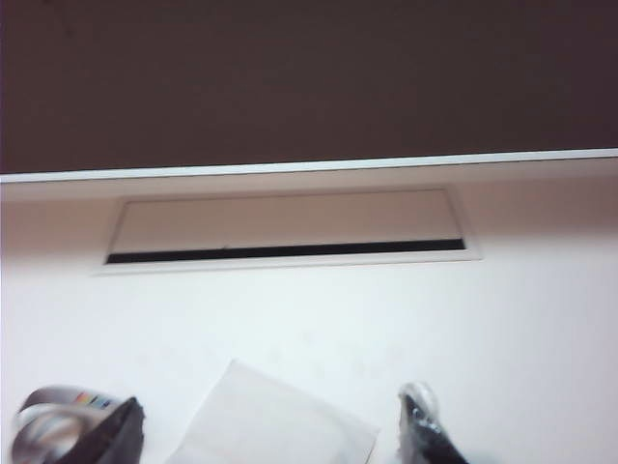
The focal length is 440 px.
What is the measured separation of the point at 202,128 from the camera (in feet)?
1.581

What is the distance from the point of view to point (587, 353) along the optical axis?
375mm

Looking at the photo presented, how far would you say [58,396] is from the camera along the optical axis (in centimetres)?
33.8

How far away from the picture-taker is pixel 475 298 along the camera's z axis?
0.415 metres

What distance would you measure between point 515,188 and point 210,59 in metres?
0.366

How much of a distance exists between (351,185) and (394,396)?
25.6 cm

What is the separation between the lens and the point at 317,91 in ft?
1.489

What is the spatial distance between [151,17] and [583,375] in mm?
480

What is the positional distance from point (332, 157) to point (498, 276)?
22.6 cm

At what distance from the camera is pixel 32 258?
1.508 feet

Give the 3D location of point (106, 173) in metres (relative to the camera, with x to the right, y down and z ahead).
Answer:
(-0.256, -0.070, 0.544)

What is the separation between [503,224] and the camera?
479mm

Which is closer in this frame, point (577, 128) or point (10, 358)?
point (10, 358)

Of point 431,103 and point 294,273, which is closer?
point 294,273

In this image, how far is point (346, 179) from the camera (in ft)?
1.753

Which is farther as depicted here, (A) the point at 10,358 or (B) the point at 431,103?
(B) the point at 431,103

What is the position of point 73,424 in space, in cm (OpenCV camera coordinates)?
(-18.0, 14.5, 32.9)

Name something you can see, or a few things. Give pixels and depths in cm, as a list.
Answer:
- lanyard (52, 424): 32.9 cm
- tissue (275, 420): 34.3 cm
